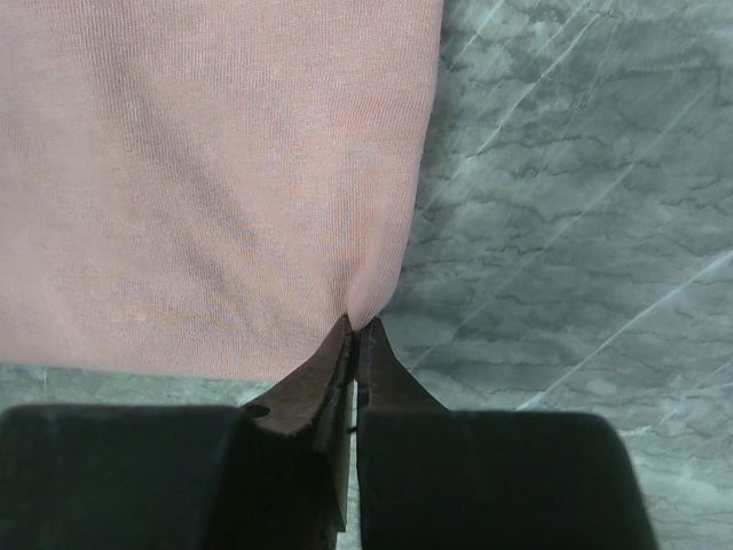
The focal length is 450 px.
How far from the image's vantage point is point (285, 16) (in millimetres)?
109

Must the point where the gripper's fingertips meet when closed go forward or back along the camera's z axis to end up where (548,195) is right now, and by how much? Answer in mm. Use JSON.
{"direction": "back", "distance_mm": 25}

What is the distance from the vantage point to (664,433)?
6.23 inches

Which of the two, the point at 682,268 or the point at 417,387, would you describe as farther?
the point at 682,268

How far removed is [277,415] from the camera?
0.072m

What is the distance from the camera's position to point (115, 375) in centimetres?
17.8

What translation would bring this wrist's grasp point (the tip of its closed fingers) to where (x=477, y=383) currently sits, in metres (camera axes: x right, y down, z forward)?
(0.041, 0.020, 0.008)

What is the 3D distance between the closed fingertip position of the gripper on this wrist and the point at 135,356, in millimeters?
88

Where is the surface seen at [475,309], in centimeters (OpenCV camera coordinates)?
(3.2, 1.2, 14.4)

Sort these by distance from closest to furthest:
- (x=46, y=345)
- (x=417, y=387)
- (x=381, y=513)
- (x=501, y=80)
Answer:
(x=381, y=513), (x=417, y=387), (x=501, y=80), (x=46, y=345)

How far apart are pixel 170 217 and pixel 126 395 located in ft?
0.293

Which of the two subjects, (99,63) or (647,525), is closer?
(647,525)

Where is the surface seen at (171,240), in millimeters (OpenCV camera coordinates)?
(-65, -10, 143)

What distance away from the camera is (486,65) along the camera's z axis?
0.365 feet

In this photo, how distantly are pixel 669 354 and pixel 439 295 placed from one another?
0.077m

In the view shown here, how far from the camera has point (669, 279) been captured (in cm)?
13.1

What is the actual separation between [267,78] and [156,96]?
0.106ft

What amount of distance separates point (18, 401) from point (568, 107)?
0.240 meters

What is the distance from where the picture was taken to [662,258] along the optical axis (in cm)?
12.9

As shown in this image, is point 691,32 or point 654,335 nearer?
point 691,32

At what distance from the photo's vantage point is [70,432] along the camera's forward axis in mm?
33

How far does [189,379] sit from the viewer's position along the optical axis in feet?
0.572

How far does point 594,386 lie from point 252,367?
12.0 centimetres

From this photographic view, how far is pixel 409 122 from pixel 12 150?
121 millimetres

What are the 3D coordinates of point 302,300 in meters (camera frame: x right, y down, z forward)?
(-0.024, 0.009, 0.146)

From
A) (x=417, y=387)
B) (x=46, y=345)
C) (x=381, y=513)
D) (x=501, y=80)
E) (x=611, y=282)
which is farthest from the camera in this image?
(x=46, y=345)

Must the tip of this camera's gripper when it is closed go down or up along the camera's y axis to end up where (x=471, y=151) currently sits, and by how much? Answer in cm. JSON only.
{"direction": "up", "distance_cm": 5.1}
